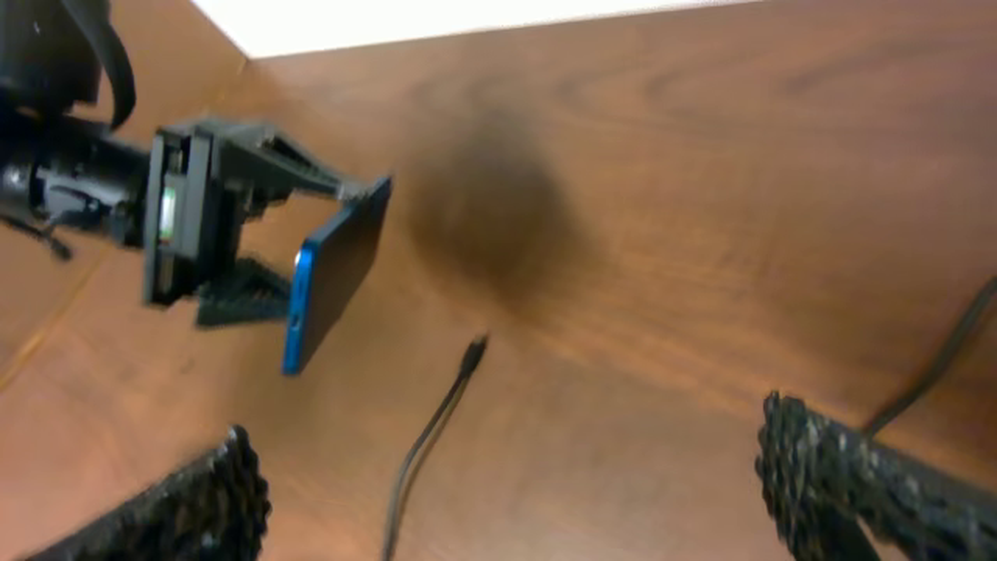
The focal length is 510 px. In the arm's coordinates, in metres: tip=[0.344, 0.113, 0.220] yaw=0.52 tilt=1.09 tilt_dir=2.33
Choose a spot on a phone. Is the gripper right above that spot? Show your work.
Phone: at (334, 262)
Going straight down, the gripper lands: below the image
Offset right in the image ≈ -0.121 m
Offset up in the image ≈ 0.128 m
Image right, in the arm's axes = (cos(yaw), sin(yaw)) = (cos(0.52), sin(0.52)) = (0.868, 0.497)
Image up, in the arm's axes = (-sin(yaw), cos(yaw)) = (-0.497, 0.868)
Move = offset right * image right + offset up * image up = -0.121 * (0.868, 0.497) + 0.128 * (-0.497, 0.868) = (-0.169, 0.051) m
New position = tip + move = (0.344, 0.113) + (-0.169, 0.051) = (0.175, 0.164) m
Distance to move = sqrt((-0.169)^2 + 0.051^2) = 0.177 m
Lined up (within 0.02 m)? 0.177 >= 0.02, so no
